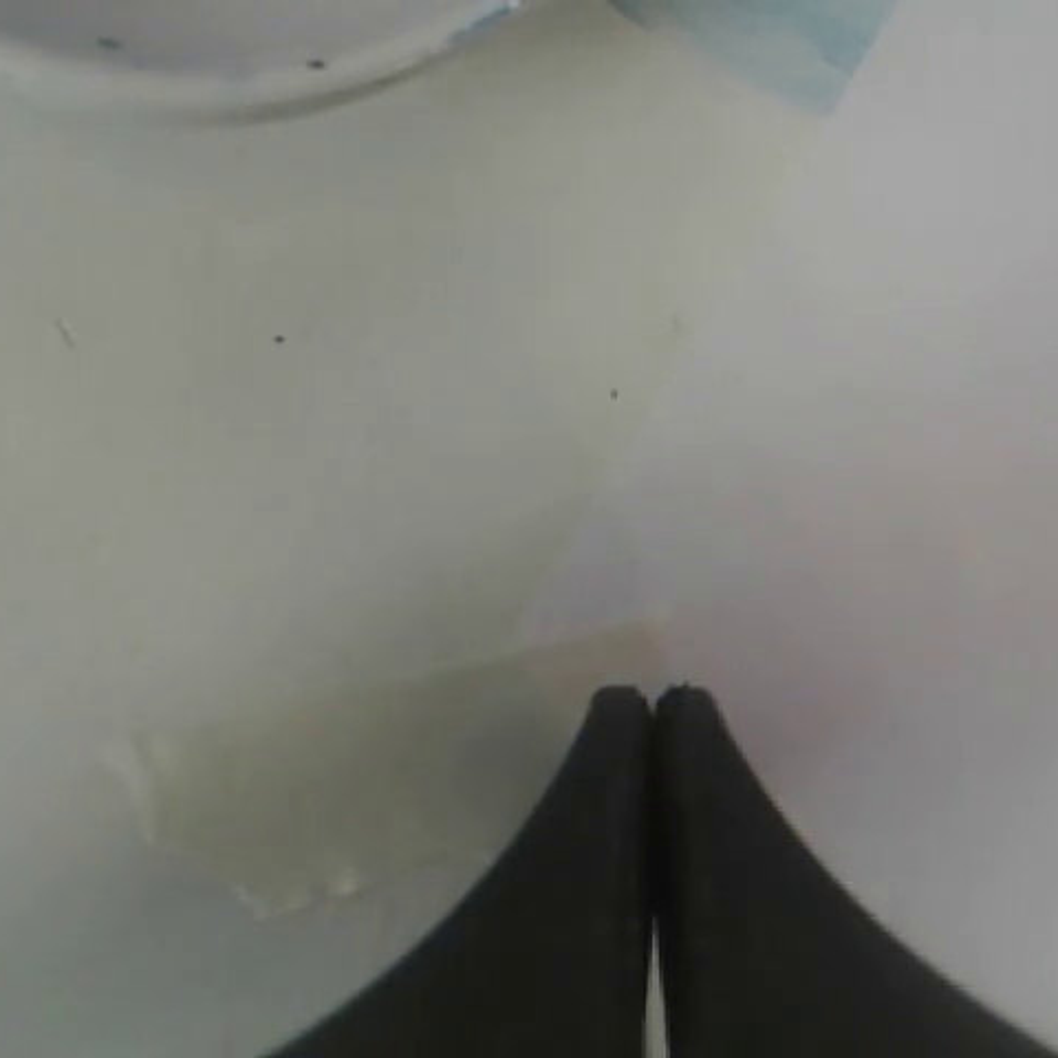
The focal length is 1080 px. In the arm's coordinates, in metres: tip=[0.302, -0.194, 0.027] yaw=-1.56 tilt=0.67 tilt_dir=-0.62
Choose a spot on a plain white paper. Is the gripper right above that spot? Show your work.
Plain white paper: at (1039, 554)
Going straight down, the gripper lands at: (653, 768)
Offset right in the picture: about 0.054 m
Offset up in the picture: about 0.025 m
Picture right, in the arm's axes = (cos(yaw), sin(yaw)) = (cos(-1.56), sin(-1.56)) = (0.011, -1.000)
Picture up, in the arm's axes = (-sin(yaw), cos(yaw)) = (1.000, 0.011)
Move = offset right * picture right + offset up * picture up = 0.054 * (0.011, -1.000) + 0.025 * (1.000, 0.011) = (0.026, -0.054) m
New position = tip + move = (0.302, -0.194) + (0.026, -0.054) = (0.328, -0.248) m
Distance to move = sqrt(0.026^2 + (-0.054)^2) = 0.060 m
Lined up (within 0.02 m)? 0.060 >= 0.02, so no
